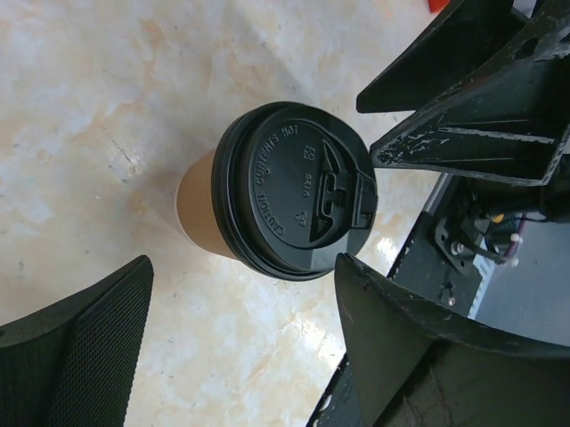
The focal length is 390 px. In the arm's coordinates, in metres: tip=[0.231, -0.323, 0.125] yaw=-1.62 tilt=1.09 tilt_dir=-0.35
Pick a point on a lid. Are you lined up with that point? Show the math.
Lid: at (296, 199)
Going straight down, the gripper lands at: (158, 265)
Error right in the image: about 0.032 m
Error up in the image: about 0.030 m
Image right, in the arm's axes = (cos(yaw), sin(yaw)) = (cos(-1.62), sin(-1.62)) = (-0.049, -0.999)
Image up, in the arm's axes = (-sin(yaw), cos(yaw)) = (0.999, -0.049)
Move = error right * image right + error up * image up = 0.032 * (-0.049, -0.999) + 0.030 * (0.999, -0.049) = (0.028, -0.033) m
New position = tip + move = (0.231, -0.323) + (0.028, -0.033) = (0.259, -0.356) m
Length of the move = sqrt(0.028^2 + (-0.033)^2) = 0.043 m
Lined up (within 0.02 m)? 0.043 >= 0.02, so no
